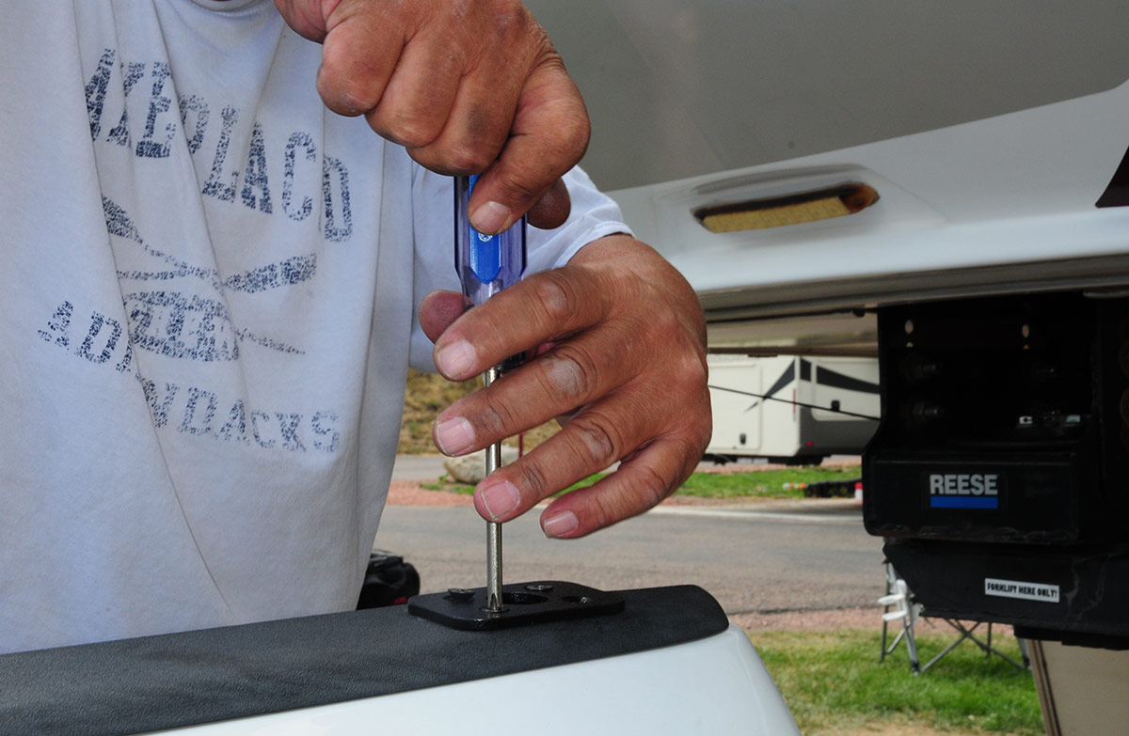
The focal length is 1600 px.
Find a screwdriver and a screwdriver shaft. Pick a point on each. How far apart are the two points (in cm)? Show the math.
Screwdriver: pixel (482, 285), depth ≈ 90.7 cm
Screwdriver shaft: pixel (493, 525), depth ≈ 88.0 cm
Gap in the image plane ≈ 13.4 cm
Depth gap = 90.7 - 88.0 = 2.7 cm
Straight-line distance = √(gap in the image plane² + depth gap²) = √(13.4² + 2.7²) = 13.7 cm
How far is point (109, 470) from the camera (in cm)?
102.6
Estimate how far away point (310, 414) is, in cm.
114.2
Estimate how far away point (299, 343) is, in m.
1.16
